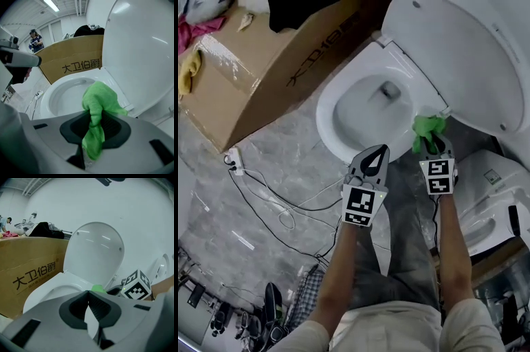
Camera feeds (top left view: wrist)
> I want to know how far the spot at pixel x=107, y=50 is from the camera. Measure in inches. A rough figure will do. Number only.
9
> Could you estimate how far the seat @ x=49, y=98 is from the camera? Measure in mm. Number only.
271
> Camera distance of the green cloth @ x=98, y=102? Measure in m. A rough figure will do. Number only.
0.10
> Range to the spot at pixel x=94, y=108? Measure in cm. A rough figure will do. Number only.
10
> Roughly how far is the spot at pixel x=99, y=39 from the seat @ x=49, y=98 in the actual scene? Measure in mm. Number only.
511
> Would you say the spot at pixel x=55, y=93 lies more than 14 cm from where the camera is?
yes
